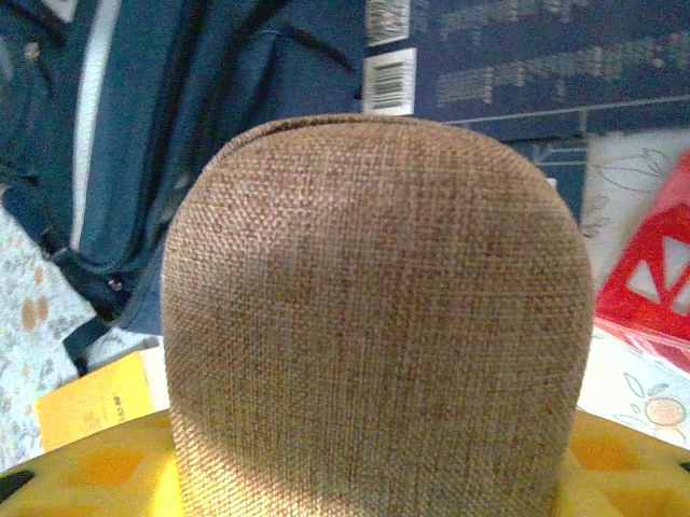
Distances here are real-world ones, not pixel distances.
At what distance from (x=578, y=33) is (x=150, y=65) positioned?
203 mm

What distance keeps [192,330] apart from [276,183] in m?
0.025

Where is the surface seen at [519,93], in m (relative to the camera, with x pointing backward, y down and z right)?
(-0.184, -0.073, 0.075)

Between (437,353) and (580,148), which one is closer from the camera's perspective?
(437,353)

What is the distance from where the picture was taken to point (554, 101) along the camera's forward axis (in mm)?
177

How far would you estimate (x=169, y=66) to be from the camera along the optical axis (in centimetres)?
21.2

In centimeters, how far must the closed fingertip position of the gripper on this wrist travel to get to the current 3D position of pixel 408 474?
3.6

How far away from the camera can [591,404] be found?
177 millimetres

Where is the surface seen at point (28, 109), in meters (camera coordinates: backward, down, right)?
(-0.321, -0.115, -0.247)

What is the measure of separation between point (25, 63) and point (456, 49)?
12.78 inches

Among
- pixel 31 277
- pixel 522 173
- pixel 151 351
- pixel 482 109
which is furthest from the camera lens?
pixel 31 277

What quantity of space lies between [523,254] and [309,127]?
3.5cm

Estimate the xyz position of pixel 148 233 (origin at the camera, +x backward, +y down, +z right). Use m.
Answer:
(-0.243, -0.015, -0.116)

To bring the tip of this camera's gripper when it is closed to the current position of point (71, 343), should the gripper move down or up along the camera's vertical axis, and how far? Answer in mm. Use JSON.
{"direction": "down", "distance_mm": 45}

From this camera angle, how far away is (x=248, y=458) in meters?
0.061

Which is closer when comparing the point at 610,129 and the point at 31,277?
the point at 610,129

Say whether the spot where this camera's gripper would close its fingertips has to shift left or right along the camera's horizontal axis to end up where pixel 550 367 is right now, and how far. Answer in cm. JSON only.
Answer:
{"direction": "right", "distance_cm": 2.6}

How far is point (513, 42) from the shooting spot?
0.605ft

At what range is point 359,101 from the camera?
0.225 m

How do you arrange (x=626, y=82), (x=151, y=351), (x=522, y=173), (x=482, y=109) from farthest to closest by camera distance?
(x=151, y=351) > (x=482, y=109) > (x=626, y=82) > (x=522, y=173)

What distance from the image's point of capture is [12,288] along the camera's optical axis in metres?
0.520

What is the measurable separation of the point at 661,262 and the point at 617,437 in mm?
119

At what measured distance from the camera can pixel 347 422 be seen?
58 mm

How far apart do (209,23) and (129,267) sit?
0.506ft

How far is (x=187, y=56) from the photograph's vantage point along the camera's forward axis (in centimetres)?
21.1

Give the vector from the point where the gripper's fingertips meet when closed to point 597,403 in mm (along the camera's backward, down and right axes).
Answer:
(-82, 26, 104)

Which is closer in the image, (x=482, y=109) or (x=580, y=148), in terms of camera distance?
(x=580, y=148)
